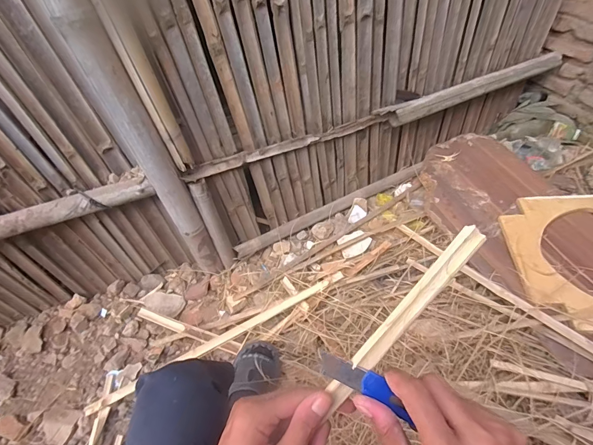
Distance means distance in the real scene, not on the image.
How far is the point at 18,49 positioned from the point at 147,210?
443 mm

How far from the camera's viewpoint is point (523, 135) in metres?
1.39

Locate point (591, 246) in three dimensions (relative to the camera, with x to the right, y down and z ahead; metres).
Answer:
(0.850, 0.069, 0.990)

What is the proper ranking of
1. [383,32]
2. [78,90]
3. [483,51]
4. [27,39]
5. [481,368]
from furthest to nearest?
[483,51] → [383,32] → [481,368] → [78,90] → [27,39]

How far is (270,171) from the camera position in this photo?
41.43 inches

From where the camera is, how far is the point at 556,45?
4.273ft

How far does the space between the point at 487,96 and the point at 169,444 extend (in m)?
1.49

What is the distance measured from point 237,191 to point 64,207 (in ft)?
1.46

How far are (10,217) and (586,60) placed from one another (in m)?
1.87

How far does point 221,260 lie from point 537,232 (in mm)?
979

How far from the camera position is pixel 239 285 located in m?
1.08

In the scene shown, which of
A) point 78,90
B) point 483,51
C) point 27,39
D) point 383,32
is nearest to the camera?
point 27,39

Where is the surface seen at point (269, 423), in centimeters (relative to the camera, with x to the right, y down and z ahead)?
(-2.2, 15.8, 26.3)

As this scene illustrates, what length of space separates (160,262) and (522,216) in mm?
1168

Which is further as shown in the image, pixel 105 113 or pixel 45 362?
pixel 45 362

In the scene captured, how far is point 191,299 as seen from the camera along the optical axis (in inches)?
42.12

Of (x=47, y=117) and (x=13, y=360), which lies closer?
(x=47, y=117)

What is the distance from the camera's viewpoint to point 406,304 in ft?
0.87

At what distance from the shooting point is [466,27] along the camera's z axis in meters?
1.05

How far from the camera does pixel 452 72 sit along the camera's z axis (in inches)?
44.86

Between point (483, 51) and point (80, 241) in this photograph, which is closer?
point (80, 241)

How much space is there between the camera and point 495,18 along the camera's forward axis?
107.1 cm

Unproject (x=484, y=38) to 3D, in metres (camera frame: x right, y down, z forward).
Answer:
(0.600, -0.585, 1.106)
